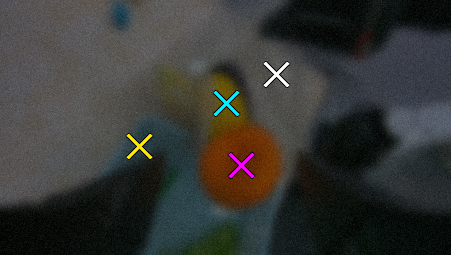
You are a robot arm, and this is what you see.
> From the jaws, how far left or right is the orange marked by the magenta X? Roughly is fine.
1 centimeter to the right
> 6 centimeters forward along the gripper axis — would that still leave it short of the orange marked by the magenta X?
No
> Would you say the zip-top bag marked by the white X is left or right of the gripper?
Right
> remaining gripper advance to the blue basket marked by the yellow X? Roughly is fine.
About 11 centimeters
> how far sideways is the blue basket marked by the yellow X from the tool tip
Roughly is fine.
13 centimeters to the left
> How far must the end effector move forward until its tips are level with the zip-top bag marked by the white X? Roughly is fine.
About 11 centimeters
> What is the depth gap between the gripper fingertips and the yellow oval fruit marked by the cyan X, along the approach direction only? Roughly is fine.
About 12 centimeters
